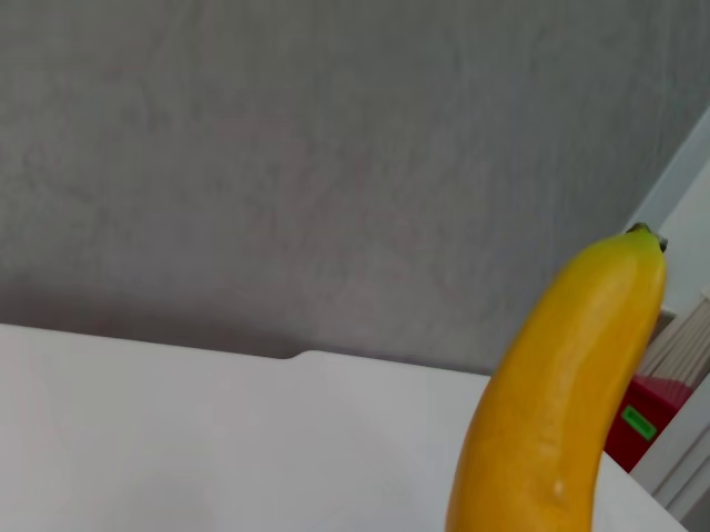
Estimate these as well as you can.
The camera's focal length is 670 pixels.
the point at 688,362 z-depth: 196.9 centimetres
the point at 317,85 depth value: 51.8 centimetres
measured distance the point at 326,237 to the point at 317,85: 14.7 centimetres
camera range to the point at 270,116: 52.0 centimetres
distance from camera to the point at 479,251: 70.3 centimetres
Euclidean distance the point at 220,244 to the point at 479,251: 27.8 centimetres
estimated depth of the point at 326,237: 61.4 centimetres
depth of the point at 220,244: 57.1 centimetres
